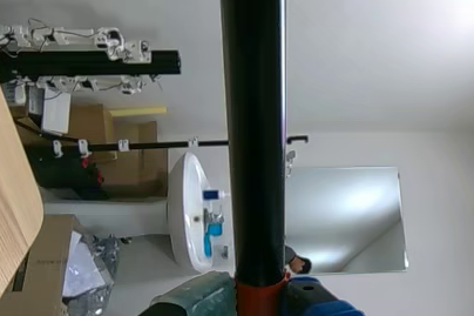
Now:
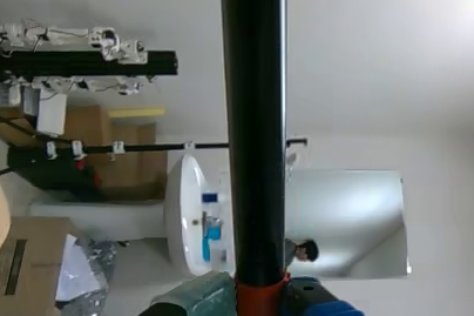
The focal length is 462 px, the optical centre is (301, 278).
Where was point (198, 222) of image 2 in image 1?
[200, 219]
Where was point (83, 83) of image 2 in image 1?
[87, 83]
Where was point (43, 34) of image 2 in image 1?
[50, 35]
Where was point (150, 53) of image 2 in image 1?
[154, 53]
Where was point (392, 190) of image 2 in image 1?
[389, 186]
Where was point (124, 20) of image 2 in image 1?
[128, 21]
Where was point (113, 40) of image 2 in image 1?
[118, 40]
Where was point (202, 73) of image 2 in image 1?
[203, 72]
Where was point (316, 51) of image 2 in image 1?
[315, 50]
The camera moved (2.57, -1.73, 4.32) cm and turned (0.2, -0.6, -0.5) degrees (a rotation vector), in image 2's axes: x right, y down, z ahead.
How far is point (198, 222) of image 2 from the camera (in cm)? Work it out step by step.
Match in image 1: (200, 219)
Lens distortion: small
With the camera's turn undone = (200, 219) rotated by (-0.2, 0.6, 0.5) degrees = (206, 220)
Disparity in x = 206 - 198 = 8 px, too small to triangulate
Depth ≈ 224.4 cm
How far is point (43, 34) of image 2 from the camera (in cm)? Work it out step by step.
Match in image 1: (50, 35)
Lens distortion: too large to triangulate
Depth ≈ 143.3 cm
